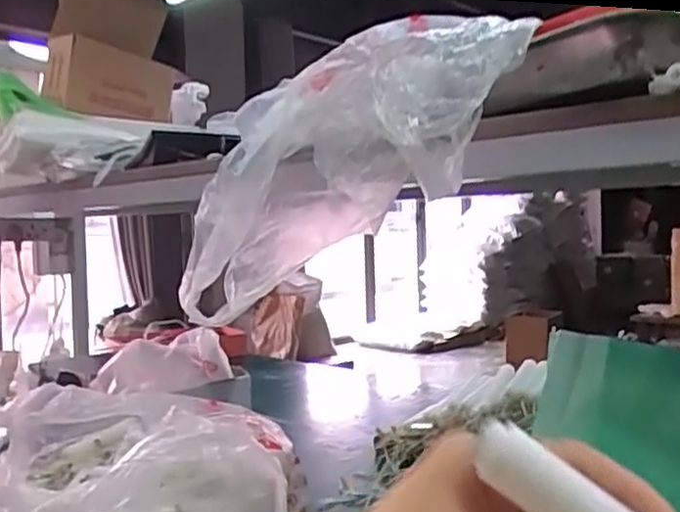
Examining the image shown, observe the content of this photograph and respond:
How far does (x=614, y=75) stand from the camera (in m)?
0.437

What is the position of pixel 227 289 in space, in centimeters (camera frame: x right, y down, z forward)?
(-10.7, 3.2, 66.1)

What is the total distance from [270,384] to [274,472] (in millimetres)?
1086

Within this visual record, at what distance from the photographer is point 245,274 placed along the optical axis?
674mm

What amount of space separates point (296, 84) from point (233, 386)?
651mm

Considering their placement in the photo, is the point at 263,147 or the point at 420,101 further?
the point at 263,147

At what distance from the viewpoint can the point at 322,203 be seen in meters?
0.662

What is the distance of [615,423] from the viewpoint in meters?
0.563

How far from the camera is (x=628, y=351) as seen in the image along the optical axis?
55.8 centimetres

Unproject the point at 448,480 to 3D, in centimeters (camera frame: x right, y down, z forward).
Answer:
(3.6, 7.5, 23.1)

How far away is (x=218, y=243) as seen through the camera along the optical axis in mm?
656

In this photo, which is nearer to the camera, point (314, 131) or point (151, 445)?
point (151, 445)

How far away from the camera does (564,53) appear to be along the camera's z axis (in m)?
0.464

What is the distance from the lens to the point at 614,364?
1.856ft

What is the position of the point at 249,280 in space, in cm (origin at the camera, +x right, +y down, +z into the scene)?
(-8.8, 2.4, 67.3)

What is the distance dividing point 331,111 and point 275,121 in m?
0.070

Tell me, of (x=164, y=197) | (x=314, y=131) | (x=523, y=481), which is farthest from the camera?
(x=164, y=197)

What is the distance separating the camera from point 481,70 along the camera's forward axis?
45.6 centimetres

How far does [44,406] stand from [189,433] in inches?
13.65

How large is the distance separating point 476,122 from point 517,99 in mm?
33

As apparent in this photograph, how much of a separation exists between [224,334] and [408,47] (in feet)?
4.962

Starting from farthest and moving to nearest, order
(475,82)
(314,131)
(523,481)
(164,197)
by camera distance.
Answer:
(164,197), (314,131), (475,82), (523,481)

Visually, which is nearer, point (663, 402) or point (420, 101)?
point (420, 101)
